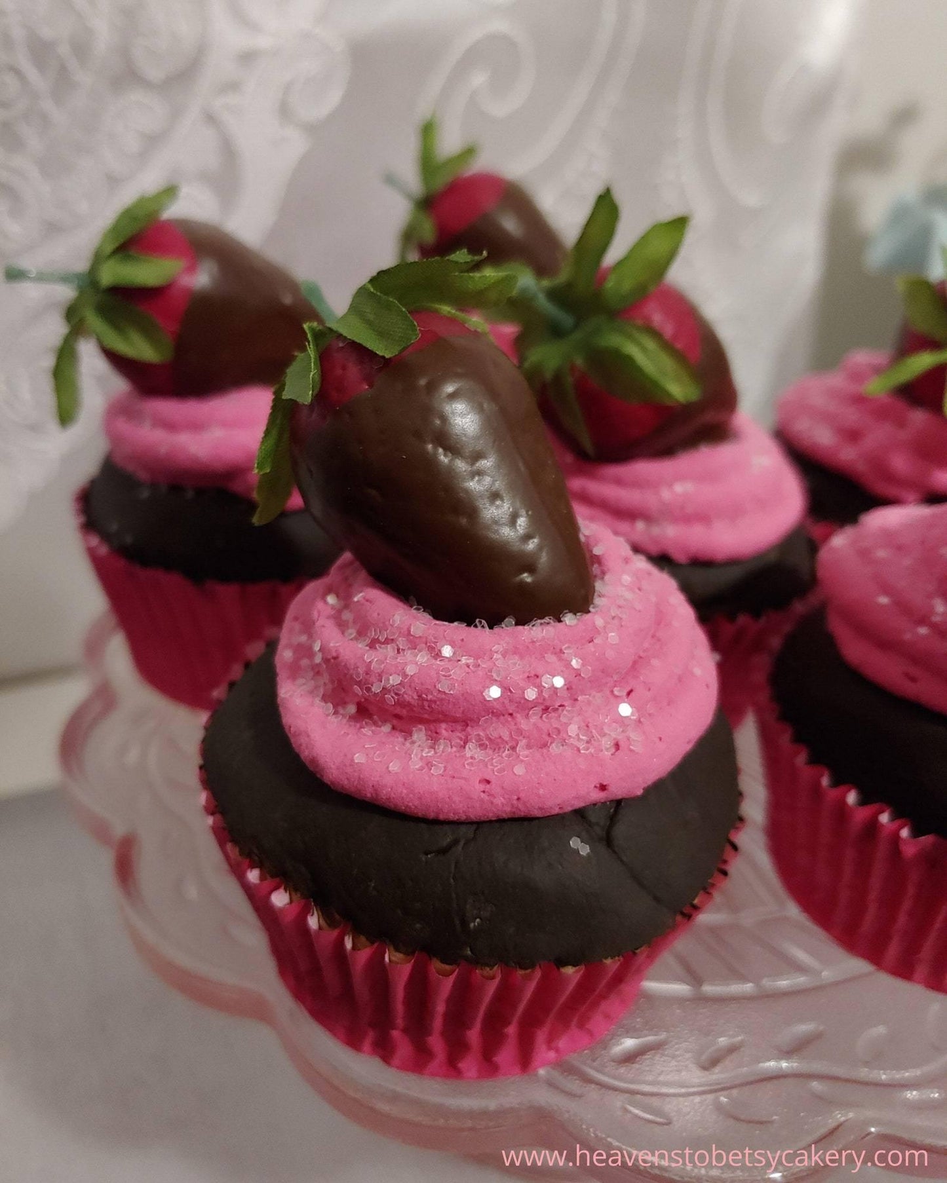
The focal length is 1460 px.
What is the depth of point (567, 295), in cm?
22.9
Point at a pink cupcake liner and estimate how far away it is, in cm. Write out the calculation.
Position in the image: (440, 994)
Edges: (274, 956), (616, 1022)
Size in the image = √((616 - 274)² + (1022 - 956)²) = 348 px
Real size ≈ 4.6 cm
Distance from the camera = focal length × real size / size in the image = 1460 × 4.6 / 348 = 19.3 cm
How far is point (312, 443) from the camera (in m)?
0.18
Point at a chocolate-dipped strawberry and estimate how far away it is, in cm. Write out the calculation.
Position in the image: (428, 450)
Edges: (347, 312), (528, 621)
Size in the image = √((528 - 347)² + (621 - 312)²) = 358 px
Real size ≈ 4.4 cm
Distance from the camera = focal length × real size / size in the image = 1460 × 4.4 / 358 = 17.9 cm
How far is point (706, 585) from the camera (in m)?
0.24
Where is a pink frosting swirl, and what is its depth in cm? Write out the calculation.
Position in the image: (496, 694)
Edges: (280, 701), (716, 686)
Size in the image = √((716 - 280)² + (701 - 686)²) = 436 px
Real size ≈ 5.4 cm
Distance from the camera = focal length × real size / size in the image = 1460 × 5.4 / 436 = 18.1 cm
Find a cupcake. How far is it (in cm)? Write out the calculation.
Position in the image: (469, 732)
Edges: (409, 265), (499, 1075)
Size in the image = √((499 - 409)² + (1075 - 265)²) = 815 px
Real size ≈ 10.2 cm
Distance from the camera = focal length × real size / size in the image = 1460 × 10.2 / 815 = 18.3 cm
